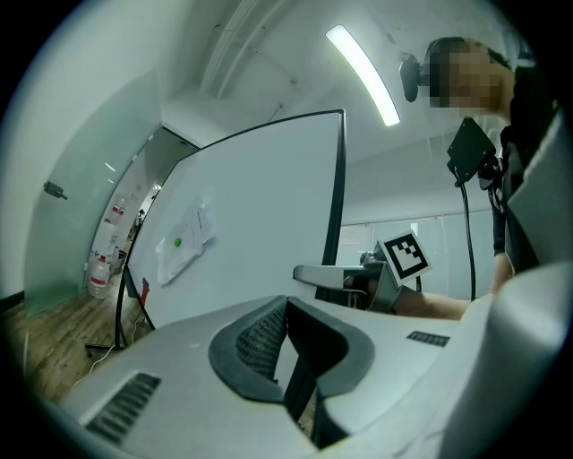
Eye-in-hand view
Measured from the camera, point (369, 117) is 1.61 metres away.
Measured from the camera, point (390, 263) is 0.14 metres away.
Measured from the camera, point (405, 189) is 1.85 metres away.
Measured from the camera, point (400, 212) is 1.84 metres away.
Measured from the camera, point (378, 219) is 2.09 metres away.
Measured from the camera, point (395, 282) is 0.13 metres away.
